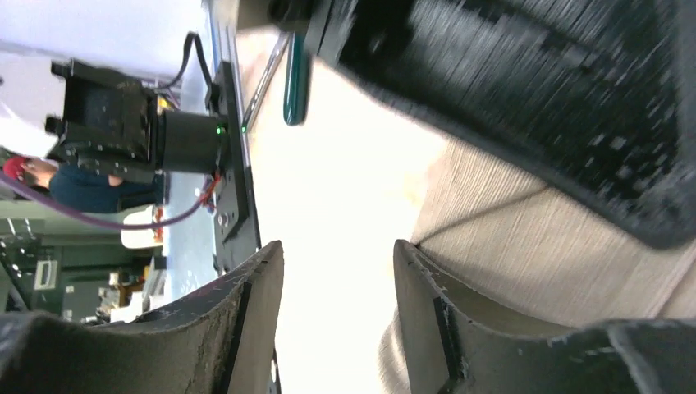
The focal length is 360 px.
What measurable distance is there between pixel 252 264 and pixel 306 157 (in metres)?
0.13

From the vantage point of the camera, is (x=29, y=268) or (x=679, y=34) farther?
(x=29, y=268)

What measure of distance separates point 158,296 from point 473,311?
2.789 feet

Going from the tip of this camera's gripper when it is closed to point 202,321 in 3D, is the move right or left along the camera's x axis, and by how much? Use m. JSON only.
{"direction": "left", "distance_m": 0.025}

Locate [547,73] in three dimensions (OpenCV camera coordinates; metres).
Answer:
(0.038, -0.024, 0.066)

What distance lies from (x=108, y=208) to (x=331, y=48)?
9.699 feet

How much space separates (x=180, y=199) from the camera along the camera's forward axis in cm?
62.5

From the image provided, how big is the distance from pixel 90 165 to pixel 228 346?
11.62 inches

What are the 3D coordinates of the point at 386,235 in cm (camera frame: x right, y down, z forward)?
(1.8, 1.6, 16.2)

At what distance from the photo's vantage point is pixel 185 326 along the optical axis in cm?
6.5

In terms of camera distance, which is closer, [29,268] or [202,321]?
[202,321]

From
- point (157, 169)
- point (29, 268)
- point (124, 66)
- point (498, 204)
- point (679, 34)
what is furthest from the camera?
point (29, 268)

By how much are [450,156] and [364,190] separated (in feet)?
0.18

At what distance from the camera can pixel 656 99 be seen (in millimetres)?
60

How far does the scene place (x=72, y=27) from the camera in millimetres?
536

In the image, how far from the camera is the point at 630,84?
61 mm

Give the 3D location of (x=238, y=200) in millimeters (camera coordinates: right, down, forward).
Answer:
(-101, 1, 325)

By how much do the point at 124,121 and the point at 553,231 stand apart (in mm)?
326

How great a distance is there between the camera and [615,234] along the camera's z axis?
88mm

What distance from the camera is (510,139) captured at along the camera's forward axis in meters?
0.07

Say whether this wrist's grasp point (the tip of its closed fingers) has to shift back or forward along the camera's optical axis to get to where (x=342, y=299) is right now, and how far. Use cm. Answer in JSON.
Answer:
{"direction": "forward", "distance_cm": 4.2}

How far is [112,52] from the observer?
1.923 feet

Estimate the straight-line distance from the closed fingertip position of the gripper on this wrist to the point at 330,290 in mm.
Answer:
62

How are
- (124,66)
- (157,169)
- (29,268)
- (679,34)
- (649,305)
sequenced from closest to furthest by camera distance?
1. (679,34)
2. (649,305)
3. (157,169)
4. (124,66)
5. (29,268)

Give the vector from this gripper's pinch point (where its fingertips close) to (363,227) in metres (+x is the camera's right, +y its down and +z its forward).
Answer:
(0.011, -0.006, 0.029)

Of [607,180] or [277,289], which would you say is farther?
[277,289]

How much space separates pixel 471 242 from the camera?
0.12m
